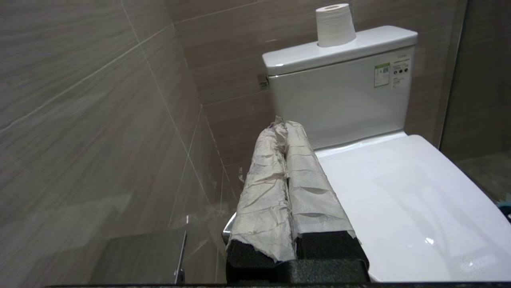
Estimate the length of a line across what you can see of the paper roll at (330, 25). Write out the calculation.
Physical size ≈ 10.0 cm
Edges: (317, 28), (352, 22)
Size in pixels = √((352 − 317)² + (28 − 22)²) = 36 px
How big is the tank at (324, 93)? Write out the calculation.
Physical size ≈ 41.3 cm
Edges: (273, 105), (411, 74)
Size in pixels = √((411 − 273)² + (105 − 74)²) = 141 px
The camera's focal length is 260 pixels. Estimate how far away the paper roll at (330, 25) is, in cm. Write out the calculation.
Distance from the camera = focal length × physical size / size in pixels = 260 × 10.0 / 36 = 72.2 cm
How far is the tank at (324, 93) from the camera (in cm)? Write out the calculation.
Distance from the camera = focal length × physical size / size in pixels = 260 × 41.3 / 141 = 76.2 cm
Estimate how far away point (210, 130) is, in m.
1.073
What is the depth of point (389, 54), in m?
0.714
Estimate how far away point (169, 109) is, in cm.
65.9
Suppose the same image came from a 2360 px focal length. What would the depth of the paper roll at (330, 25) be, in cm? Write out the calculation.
Distance from the camera = focal length × physical size / size in pixels = 2360 × 10.0 / 36 = 655.6 cm
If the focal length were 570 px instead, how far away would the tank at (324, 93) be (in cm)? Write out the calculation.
Distance from the camera = focal length × physical size / size in pixels = 570 × 41.3 / 141 = 167.0 cm
